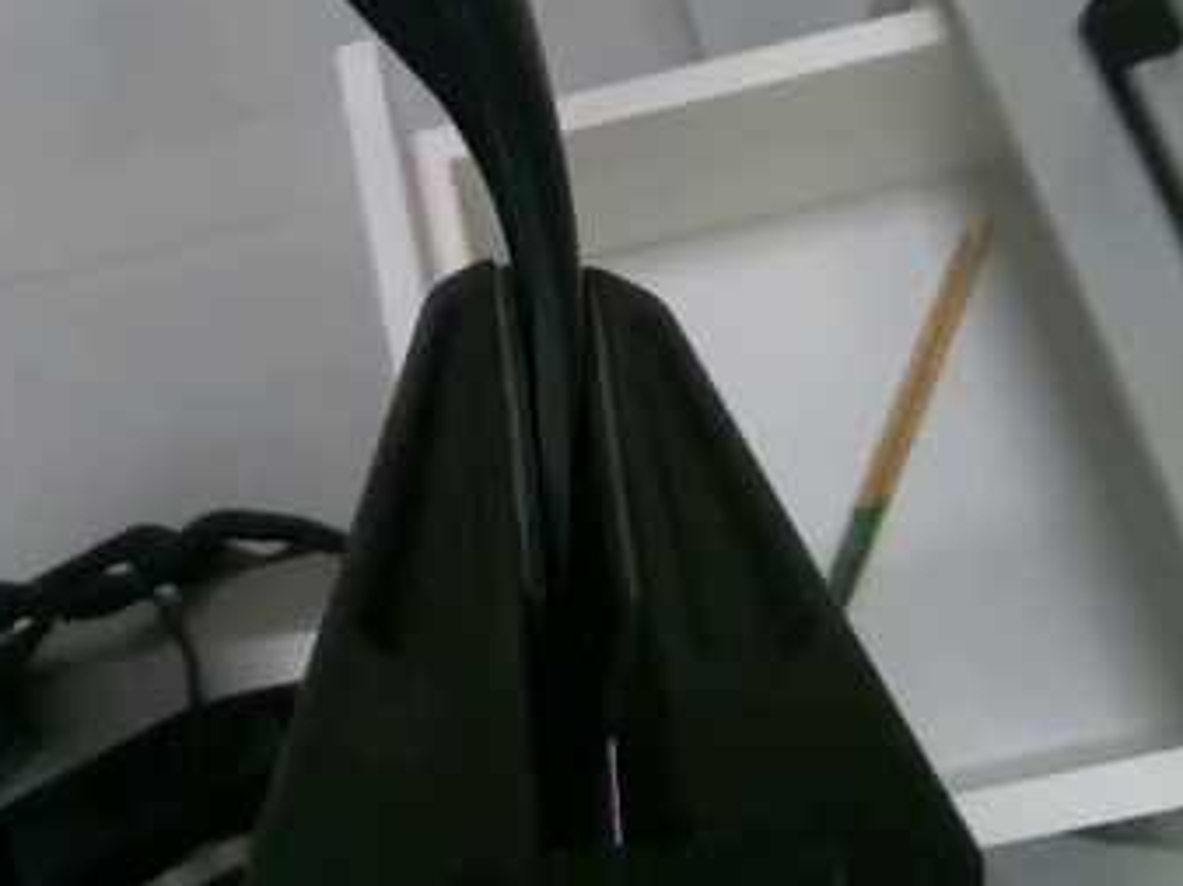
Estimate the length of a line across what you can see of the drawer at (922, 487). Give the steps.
Physical span ≈ 32.5 cm
Opposite edges: (738, 56), (1069, 829)
Span in pixels = √((1069 - 738)² + (829 - 56)²) = 841 px
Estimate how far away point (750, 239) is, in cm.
61.9
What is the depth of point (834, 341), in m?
0.59
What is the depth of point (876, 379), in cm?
58.5
